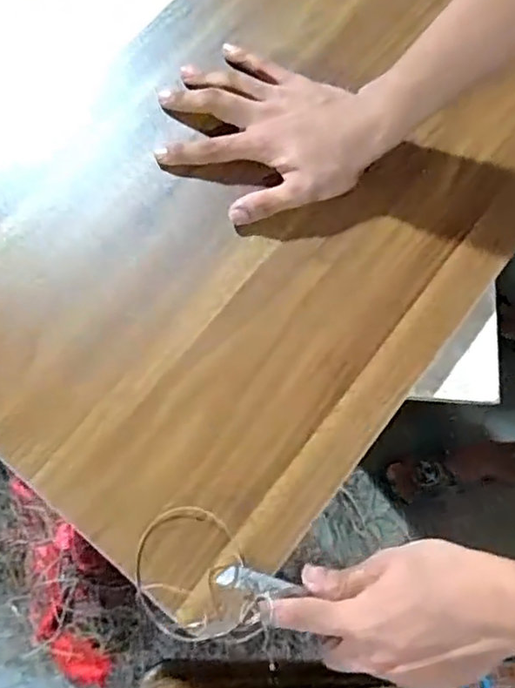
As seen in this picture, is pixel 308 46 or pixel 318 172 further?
pixel 308 46

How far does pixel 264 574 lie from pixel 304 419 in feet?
0.382

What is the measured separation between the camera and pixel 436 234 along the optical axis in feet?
1.714

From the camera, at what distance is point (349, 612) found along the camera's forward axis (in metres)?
0.424

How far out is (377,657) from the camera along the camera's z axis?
41.5 cm

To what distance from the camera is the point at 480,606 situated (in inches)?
15.13

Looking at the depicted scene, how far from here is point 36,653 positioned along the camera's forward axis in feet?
4.238

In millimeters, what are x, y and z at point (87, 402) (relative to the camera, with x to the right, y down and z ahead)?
(-133, 44, 490)

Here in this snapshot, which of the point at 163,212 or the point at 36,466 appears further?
the point at 163,212

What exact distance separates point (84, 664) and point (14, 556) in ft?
0.857

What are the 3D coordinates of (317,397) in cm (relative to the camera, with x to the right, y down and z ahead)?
(4.8, 4.0, 49.2)

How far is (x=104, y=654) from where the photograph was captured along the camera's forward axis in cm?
124.7

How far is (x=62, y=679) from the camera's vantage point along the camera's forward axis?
4.270ft

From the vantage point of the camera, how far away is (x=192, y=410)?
1.603ft

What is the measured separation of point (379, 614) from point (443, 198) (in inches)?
13.28

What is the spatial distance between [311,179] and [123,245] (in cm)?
16.7

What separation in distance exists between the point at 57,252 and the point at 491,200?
0.374 metres

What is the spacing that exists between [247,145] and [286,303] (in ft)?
0.457

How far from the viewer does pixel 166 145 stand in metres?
0.519

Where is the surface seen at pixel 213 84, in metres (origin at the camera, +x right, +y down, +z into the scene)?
(-0.038, -0.227, 0.523)
